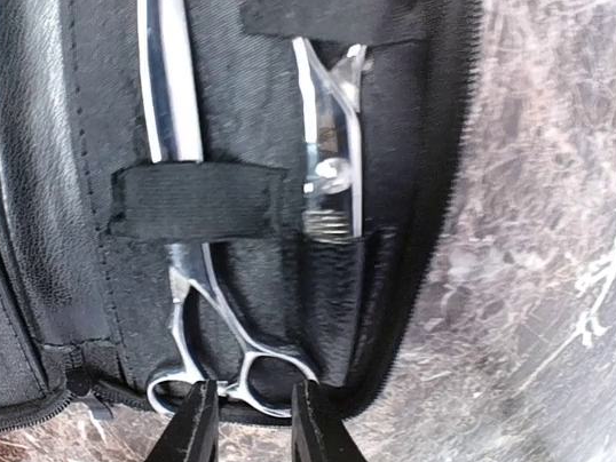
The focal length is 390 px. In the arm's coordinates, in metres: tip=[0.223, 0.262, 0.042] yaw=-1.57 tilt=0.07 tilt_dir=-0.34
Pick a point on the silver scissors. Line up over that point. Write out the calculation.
Silver scissors: pixel (168, 94)
Going straight down, the gripper lands at: (253, 348)
Error right in the image ≈ -0.019 m
Error up in the image ≈ 0.073 m
Image right, in the arm's axes = (cos(yaw), sin(yaw)) = (cos(-1.57), sin(-1.57)) = (0.001, -1.000)
Image up, in the arm's axes = (-sin(yaw), cos(yaw)) = (1.000, 0.001)
Move = error right * image right + error up * image up = -0.019 * (0.001, -1.000) + 0.073 * (1.000, 0.001) = (0.073, 0.019) m
Goal = tip + move = (0.223, 0.262) + (0.073, 0.019) = (0.296, 0.281) m
Distance to move = sqrt(0.073^2 + 0.019^2) = 0.075 m
Lined up to begin with (within 0.02 m)? 0.075 >= 0.02, so no
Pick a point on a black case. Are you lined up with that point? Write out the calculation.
Black case: pixel (24, 185)
Going straight down, the gripper lands at: (253, 348)
Error right in the image ≈ -0.060 m
Error up in the image ≈ 0.052 m
Image right, in the arm's axes = (cos(yaw), sin(yaw)) = (cos(-1.57), sin(-1.57)) = (0.001, -1.000)
Image up, in the arm's axes = (-sin(yaw), cos(yaw)) = (1.000, 0.001)
Move = error right * image right + error up * image up = -0.060 * (0.001, -1.000) + 0.052 * (1.000, 0.001) = (0.052, 0.060) m
Goal = tip + move = (0.223, 0.262) + (0.052, 0.060) = (0.275, 0.322) m
Distance to move = sqrt(0.052^2 + 0.060^2) = 0.079 m
Lined up (within 0.02 m)? 0.079 >= 0.02, so no
